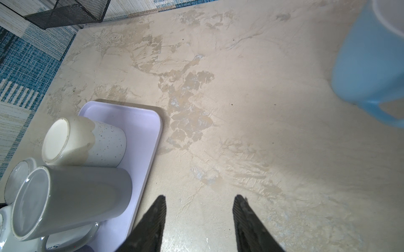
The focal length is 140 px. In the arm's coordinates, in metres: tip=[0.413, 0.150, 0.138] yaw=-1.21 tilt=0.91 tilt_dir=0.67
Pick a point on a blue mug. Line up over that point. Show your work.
Blue mug: pixel (367, 60)
Going straight down, the gripper lands at: (229, 194)
Error right in the image ≈ 0.140 m
Error up in the image ≈ 0.102 m
Image right, in the arm's axes = (cos(yaw), sin(yaw)) = (cos(-1.21), sin(-1.21)) = (0.353, -0.936)
Image up, in the arm's axes = (-sin(yaw), cos(yaw)) = (0.936, 0.353)
Move = error right × image right + error up × image up = 0.140 × (0.353, -0.936) + 0.102 × (0.936, 0.353) = (0.145, -0.095) m
New position = tip + move = (0.413, 0.150) + (0.145, -0.095) = (0.558, 0.055) m
Length of the move = √(0.145² + (-0.095)²) = 0.173 m
Lined up already (within 0.02 m)? 0.173 ≥ 0.02, so no
